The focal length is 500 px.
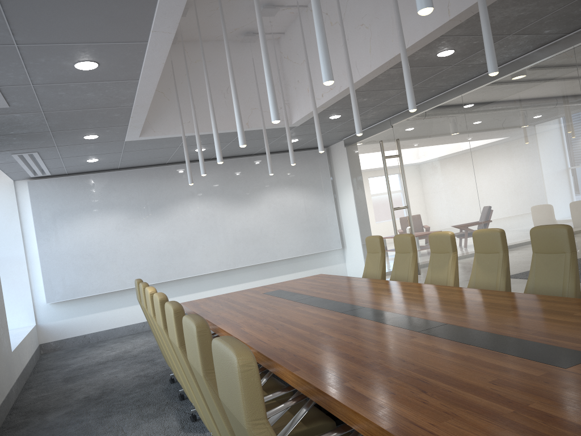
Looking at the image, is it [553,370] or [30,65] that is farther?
[30,65]

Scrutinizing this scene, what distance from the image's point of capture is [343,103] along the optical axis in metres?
7.85

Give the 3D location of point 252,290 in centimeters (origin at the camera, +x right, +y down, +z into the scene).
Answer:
(-56, 108, 743)

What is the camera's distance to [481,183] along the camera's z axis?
779 cm

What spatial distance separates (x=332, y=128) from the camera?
990cm

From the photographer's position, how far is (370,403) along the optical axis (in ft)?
7.92

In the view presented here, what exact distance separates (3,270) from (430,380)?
380 inches

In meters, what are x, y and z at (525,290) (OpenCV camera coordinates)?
(2.26, 0.70, 4.83)

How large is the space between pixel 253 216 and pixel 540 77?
673 centimetres

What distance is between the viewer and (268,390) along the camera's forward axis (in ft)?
13.7

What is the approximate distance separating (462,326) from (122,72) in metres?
3.82

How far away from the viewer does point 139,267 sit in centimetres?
1060

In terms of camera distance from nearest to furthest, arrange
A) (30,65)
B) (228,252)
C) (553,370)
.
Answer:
1. (553,370)
2. (30,65)
3. (228,252)

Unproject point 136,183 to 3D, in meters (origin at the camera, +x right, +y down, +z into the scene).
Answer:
(-3.27, -0.73, 10.69)

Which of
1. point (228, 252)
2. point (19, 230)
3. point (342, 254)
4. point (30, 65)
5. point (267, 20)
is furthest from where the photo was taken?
point (342, 254)

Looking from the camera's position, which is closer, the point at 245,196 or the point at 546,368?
the point at 546,368

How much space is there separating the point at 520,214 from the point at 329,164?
236 inches

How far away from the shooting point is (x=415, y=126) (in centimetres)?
910

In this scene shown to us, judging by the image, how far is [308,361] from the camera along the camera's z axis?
10.8 ft

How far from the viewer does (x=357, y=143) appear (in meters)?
11.1

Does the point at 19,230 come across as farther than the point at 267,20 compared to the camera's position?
Yes

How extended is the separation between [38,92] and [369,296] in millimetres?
3990

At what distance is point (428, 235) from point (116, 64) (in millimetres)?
6415
